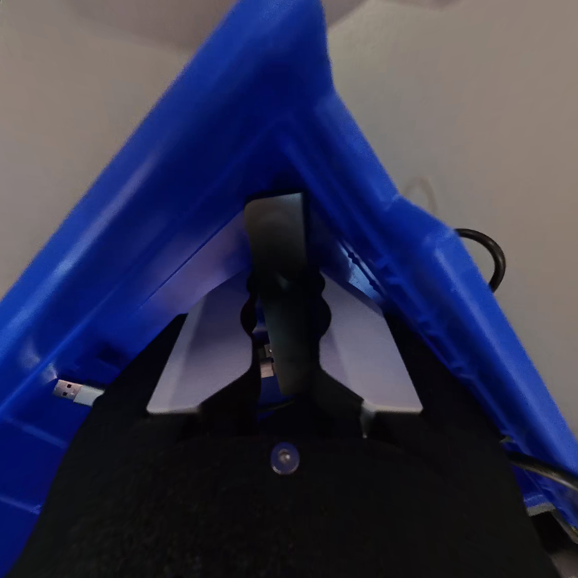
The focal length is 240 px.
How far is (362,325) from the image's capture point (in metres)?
0.09

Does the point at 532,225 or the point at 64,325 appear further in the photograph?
the point at 532,225

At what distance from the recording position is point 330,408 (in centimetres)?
7.3

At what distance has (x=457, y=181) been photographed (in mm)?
125

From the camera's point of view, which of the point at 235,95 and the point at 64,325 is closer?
the point at 235,95

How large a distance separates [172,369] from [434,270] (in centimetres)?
7.1

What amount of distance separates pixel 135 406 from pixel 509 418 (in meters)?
0.10

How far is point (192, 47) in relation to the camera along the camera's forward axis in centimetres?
10.3

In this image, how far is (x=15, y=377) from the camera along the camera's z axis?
0.233 feet

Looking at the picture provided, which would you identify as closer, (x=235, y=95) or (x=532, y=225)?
(x=235, y=95)

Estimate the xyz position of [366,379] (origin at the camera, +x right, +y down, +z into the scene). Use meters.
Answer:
(0.022, 0.026, 0.069)

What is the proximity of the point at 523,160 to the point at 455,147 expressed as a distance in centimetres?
3.6

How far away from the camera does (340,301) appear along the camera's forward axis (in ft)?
0.33

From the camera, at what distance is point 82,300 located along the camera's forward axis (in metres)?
0.06

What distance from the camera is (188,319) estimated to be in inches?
3.55

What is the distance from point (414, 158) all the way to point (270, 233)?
0.273 ft

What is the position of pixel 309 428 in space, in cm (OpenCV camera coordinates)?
(1.5, 10.3, 17.9)

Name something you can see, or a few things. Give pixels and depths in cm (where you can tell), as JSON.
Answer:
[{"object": "flat grey USB hub", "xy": [278, 243], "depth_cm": 10.5}, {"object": "loose silver USB plug", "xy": [67, 391], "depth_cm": 14.7}, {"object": "black cable", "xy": [500, 259]}, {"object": "metal plug", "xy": [267, 360], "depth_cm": 15.3}, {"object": "blue bin", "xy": [156, 250]}]
